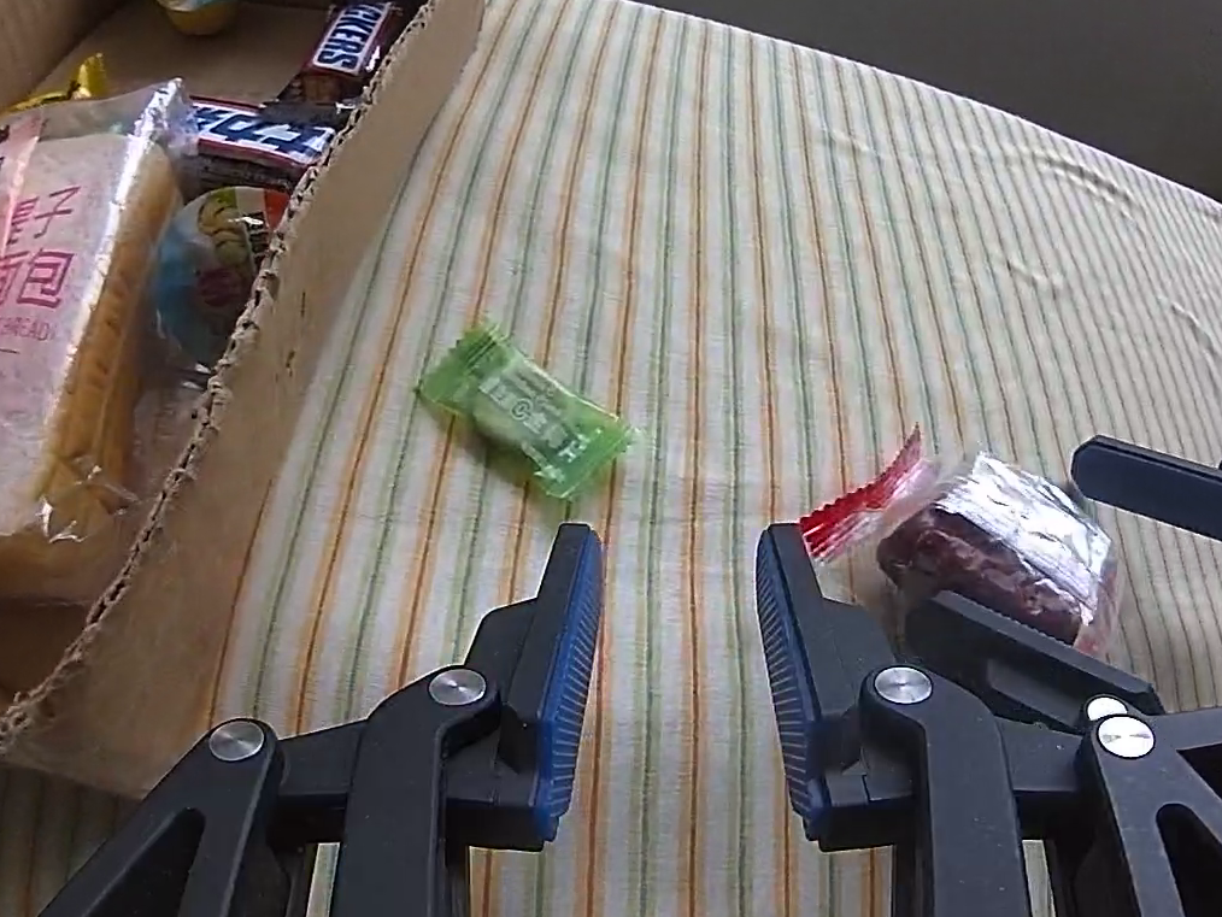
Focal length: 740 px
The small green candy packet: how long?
In real life, the small green candy packet is about 0.046 m long.
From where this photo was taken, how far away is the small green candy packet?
The distance between the lens and the small green candy packet is 0.157 m.
